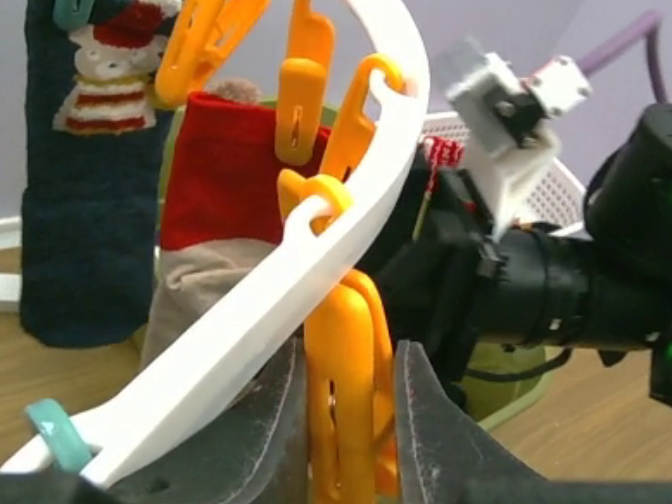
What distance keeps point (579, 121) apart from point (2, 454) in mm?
820

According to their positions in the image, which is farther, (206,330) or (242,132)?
(242,132)

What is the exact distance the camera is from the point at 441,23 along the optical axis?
2.659ft

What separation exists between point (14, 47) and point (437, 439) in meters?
0.591

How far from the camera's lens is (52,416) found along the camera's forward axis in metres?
0.099

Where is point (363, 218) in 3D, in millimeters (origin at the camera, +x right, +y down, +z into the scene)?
(6, -7, 140)

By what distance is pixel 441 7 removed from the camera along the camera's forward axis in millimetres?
791

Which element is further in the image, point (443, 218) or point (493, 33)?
point (493, 33)

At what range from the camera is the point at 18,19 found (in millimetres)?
558

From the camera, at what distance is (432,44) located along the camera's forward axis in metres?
0.829

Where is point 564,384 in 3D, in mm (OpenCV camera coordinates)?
(265, 154, 765)

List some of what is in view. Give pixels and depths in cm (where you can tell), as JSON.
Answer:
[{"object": "orange clip", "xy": [344, 435], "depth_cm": 13.0}, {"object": "hanger", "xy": [218, 347]}]

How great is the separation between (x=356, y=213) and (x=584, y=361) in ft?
2.427

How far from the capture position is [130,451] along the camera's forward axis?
97mm

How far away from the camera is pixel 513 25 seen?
0.880m

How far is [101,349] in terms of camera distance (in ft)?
2.017

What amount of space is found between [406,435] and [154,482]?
0.033 m

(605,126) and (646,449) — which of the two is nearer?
(646,449)
